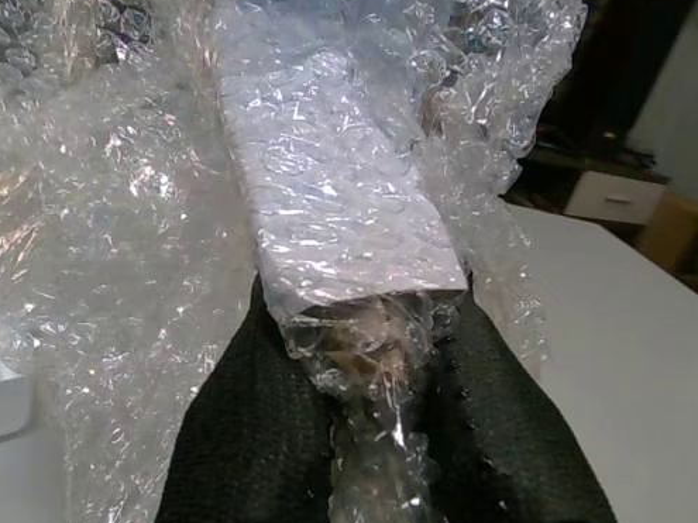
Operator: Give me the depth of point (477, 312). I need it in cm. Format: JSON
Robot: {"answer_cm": 7.1}
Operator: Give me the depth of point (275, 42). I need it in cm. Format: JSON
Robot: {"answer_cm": 10.6}
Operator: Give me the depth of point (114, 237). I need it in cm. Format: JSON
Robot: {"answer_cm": 12.8}
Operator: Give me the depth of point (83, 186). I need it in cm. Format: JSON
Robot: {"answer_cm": 13.1}
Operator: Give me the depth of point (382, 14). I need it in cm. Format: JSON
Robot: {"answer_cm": 11.2}
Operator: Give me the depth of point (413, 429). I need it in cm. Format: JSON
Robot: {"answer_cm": 6.8}
